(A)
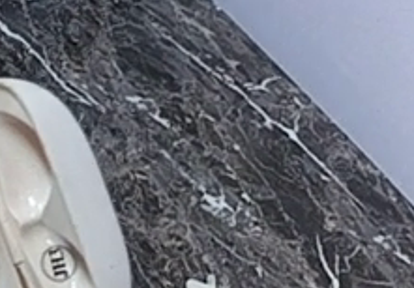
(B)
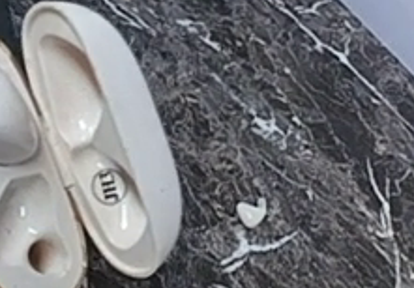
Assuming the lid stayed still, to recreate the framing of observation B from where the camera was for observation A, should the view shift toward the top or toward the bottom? toward the bottom
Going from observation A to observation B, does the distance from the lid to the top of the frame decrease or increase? decrease
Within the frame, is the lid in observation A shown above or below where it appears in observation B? below
